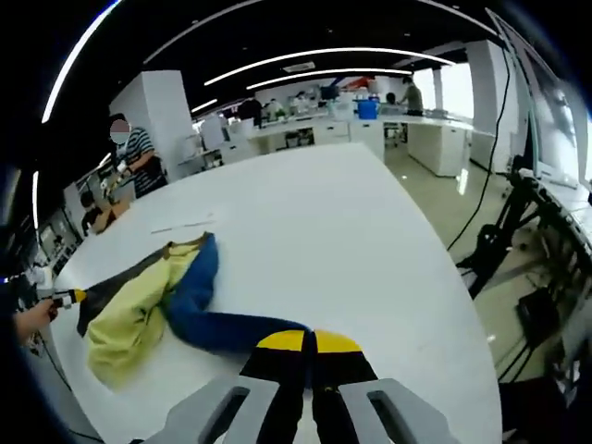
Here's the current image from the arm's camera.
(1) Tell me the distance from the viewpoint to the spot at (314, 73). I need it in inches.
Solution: 154.5
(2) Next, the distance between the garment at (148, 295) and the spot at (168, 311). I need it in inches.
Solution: 3.3
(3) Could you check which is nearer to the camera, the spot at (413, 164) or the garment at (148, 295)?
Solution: garment at (148, 295)
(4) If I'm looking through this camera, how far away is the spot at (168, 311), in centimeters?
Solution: 21.5
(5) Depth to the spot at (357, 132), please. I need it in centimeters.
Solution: 191.8
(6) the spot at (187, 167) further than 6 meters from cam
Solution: No.
